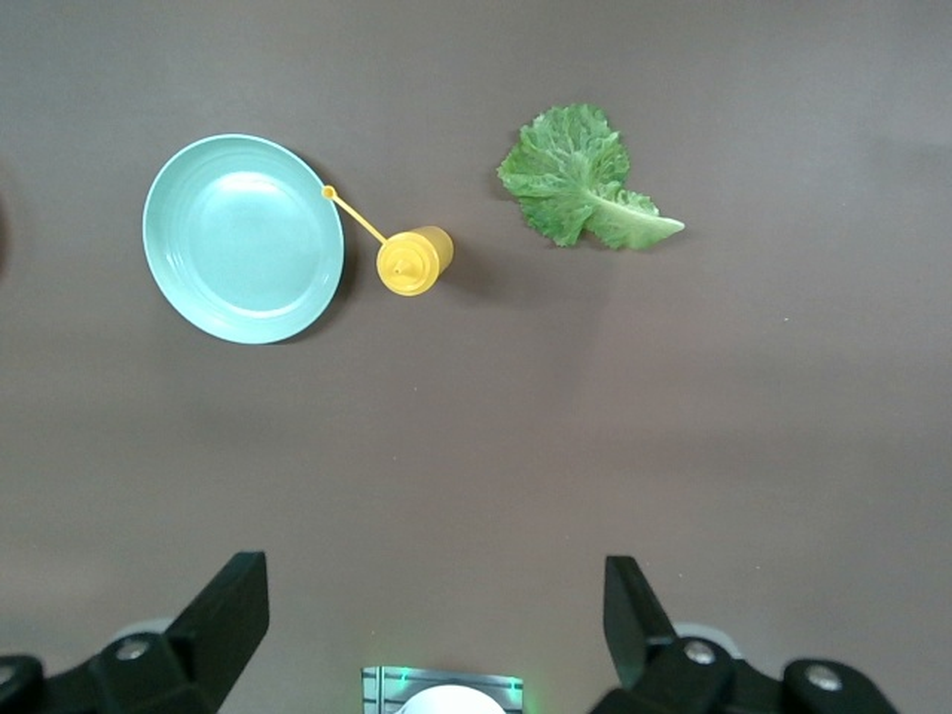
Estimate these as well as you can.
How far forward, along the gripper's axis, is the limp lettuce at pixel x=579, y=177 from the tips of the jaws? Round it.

39 cm

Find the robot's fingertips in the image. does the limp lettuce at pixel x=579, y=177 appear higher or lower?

higher

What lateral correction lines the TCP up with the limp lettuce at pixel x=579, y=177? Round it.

11 cm right

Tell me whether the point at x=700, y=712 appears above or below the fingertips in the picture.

below

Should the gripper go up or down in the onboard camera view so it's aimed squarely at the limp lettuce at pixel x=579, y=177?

up

